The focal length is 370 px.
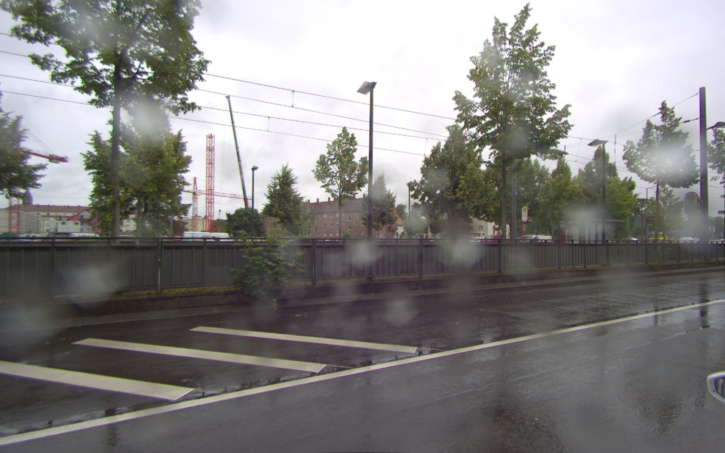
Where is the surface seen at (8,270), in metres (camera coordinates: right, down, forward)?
(-5.20, 0.57, 5.42)

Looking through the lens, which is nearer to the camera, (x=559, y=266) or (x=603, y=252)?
(x=559, y=266)

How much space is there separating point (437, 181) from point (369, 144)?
102ft

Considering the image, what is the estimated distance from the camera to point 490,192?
137ft

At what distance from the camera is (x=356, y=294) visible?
26.7ft

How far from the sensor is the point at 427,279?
360 inches

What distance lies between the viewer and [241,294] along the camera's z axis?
691cm

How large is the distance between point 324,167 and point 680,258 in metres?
18.2

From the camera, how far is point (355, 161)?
21549mm

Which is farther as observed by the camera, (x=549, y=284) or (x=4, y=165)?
(x=4, y=165)

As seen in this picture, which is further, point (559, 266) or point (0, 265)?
point (559, 266)

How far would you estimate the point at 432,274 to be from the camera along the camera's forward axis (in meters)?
9.72

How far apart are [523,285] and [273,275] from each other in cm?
690

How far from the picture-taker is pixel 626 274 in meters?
13.0

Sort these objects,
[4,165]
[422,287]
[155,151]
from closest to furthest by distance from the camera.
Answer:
1. [422,287]
2. [155,151]
3. [4,165]

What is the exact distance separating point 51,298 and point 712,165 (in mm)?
31776

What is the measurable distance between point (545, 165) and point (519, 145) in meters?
38.6

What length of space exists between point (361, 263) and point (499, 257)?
453 cm

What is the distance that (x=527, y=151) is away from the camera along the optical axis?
10720 millimetres

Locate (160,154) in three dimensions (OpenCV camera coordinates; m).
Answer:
(-8.75, -3.07, 15.89)

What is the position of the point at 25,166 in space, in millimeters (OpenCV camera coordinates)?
(-21616, -3860, 23674)

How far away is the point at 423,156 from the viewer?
41.0 meters

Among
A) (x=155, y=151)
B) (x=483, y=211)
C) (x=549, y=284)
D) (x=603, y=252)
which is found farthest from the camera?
(x=483, y=211)
